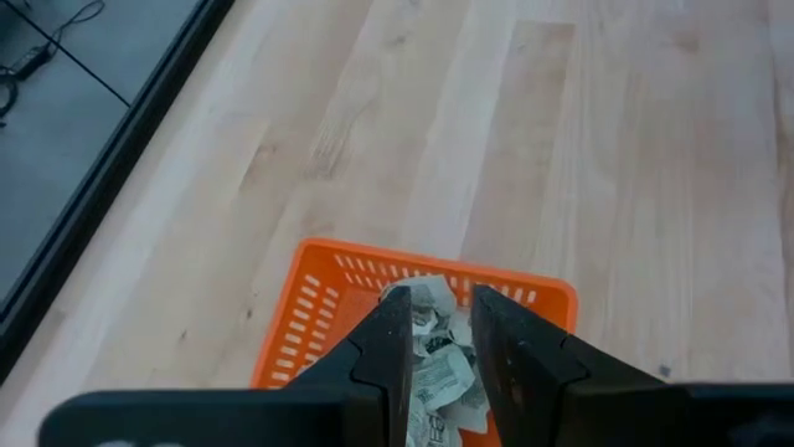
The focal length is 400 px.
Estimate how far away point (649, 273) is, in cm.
24.5
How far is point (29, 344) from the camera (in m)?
0.301
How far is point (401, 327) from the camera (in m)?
0.080
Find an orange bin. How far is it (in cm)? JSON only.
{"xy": [343, 272], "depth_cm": 25.6}
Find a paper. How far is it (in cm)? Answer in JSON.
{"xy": [442, 380], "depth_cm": 21.8}
